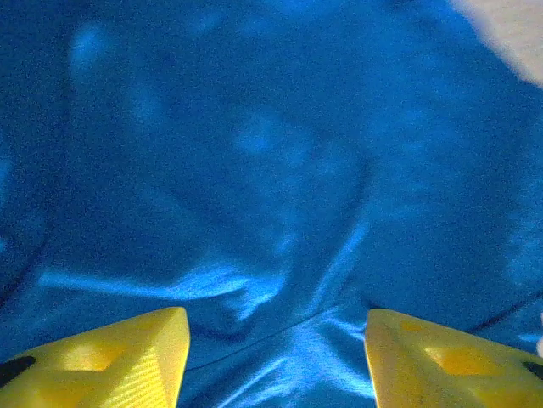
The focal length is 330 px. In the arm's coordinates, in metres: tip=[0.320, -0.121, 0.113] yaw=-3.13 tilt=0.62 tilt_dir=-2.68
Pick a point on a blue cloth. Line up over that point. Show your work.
Blue cloth: pixel (277, 169)
Going straight down, the gripper lands at: (182, 238)
Offset right in the picture ≈ 0.056 m
Offset up in the picture ≈ 0.032 m
Picture right, in the arm's axes = (cos(yaw), sin(yaw)) = (cos(-3.13), sin(-3.13)) = (-1.000, -0.012)
Picture up, in the arm's axes = (-sin(yaw), cos(yaw)) = (0.012, -1.000)
Move = offset right × picture right + offset up × picture up = 0.056 × (-1.000, -0.012) + 0.032 × (0.012, -1.000) = (-0.056, -0.033) m
Target = tip + move = (0.320, -0.121) + (-0.056, -0.033) = (0.264, -0.154) m
Distance to move = √((-0.056)² + (-0.033)²) = 0.065 m
Lined up to begin with (within 0.02 m)? 0.065 ≥ 0.02, so no
